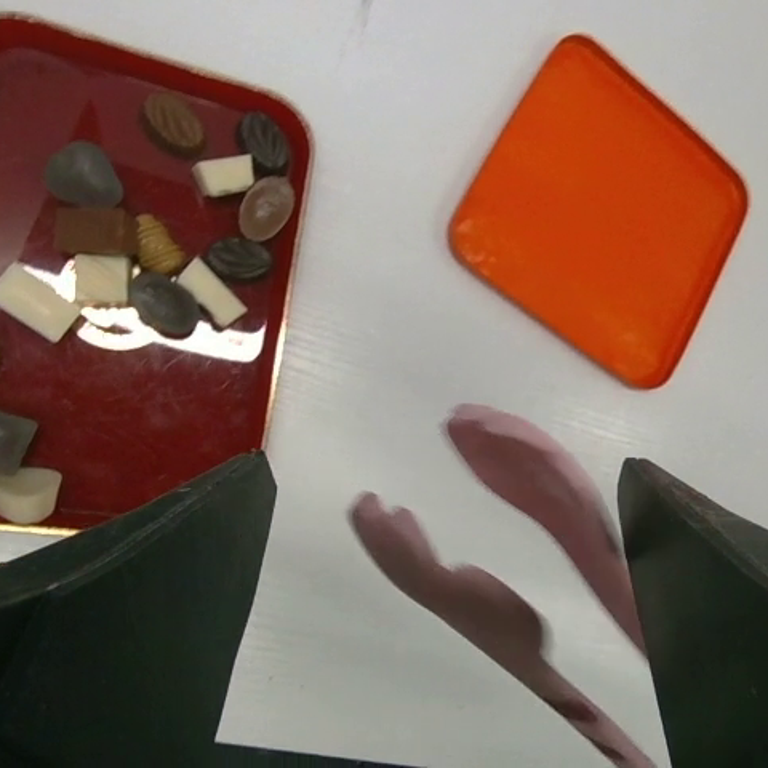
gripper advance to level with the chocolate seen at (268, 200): 223 millimeters.
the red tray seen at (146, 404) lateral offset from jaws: 162 millimeters left.
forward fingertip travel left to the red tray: 135 millimeters.
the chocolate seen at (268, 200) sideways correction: 103 millimeters left.
